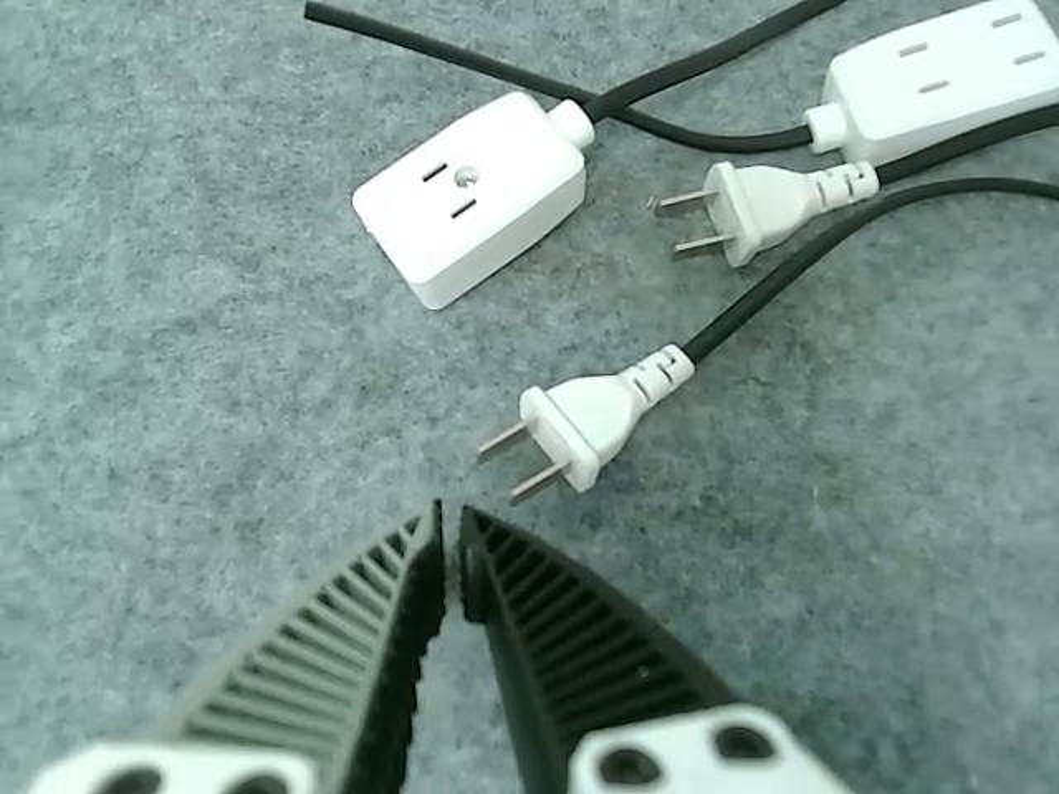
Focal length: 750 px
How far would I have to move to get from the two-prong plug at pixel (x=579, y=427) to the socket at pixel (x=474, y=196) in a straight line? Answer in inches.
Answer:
2.0 inches.
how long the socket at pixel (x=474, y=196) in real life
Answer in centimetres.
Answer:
5.0 centimetres.
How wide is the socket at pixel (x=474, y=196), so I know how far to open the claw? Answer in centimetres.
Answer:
2.9 centimetres.
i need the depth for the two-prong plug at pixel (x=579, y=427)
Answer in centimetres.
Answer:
14.2 centimetres.
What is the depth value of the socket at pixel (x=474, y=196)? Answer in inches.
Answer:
5.9 inches.
